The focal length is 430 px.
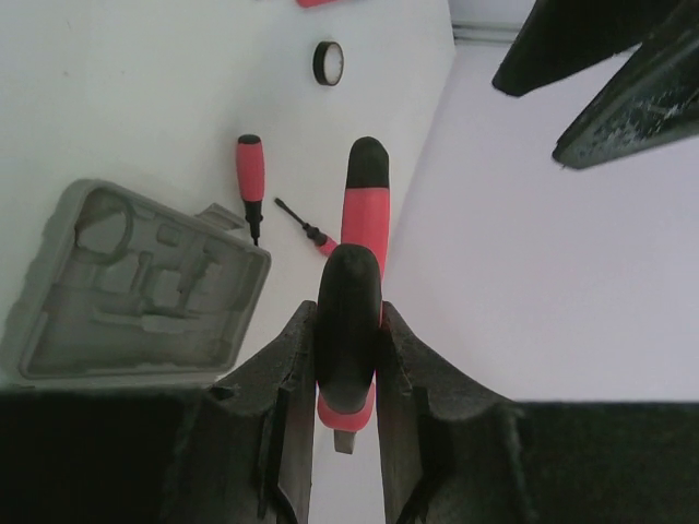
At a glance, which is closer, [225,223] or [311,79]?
[225,223]

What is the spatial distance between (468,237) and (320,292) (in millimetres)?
671

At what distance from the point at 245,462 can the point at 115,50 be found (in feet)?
0.909

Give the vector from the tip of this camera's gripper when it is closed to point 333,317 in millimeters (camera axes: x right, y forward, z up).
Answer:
(-3, -42, 3)

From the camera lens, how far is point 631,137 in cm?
12.5

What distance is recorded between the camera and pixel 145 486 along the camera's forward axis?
0.100 ft

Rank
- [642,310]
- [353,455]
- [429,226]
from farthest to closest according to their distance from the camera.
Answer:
[429,226]
[353,455]
[642,310]

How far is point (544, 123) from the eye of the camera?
0.751 m

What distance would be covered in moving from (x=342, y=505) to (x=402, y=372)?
0.725 meters

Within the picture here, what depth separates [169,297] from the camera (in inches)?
12.43

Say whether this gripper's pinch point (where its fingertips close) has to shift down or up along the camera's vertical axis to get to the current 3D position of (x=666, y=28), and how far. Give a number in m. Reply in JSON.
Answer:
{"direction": "up", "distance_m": 0.076}

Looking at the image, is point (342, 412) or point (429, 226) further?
point (429, 226)

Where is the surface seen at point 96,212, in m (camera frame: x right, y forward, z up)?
(-0.155, 0.256, 0.030)

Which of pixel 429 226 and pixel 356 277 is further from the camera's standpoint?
pixel 429 226

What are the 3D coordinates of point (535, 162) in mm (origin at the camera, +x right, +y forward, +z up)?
(318, 738, 173)

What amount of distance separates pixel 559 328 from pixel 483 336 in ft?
0.381

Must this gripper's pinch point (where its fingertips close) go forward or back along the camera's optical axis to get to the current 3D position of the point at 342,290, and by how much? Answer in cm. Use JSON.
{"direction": "back", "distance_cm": 4.6}

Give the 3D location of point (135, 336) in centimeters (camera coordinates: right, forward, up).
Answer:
(-15.9, 31.0, -5.5)

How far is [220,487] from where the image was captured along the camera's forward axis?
0.046 m

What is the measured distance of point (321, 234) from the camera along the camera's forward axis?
516 mm

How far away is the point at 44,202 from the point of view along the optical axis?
236 millimetres

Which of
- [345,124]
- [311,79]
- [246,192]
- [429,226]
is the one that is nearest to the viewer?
[246,192]

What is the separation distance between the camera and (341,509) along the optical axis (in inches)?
27.62

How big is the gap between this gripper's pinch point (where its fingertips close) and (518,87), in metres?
0.113

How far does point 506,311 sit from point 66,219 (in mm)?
623

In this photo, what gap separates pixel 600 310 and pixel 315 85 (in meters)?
0.531

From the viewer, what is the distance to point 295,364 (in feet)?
0.298
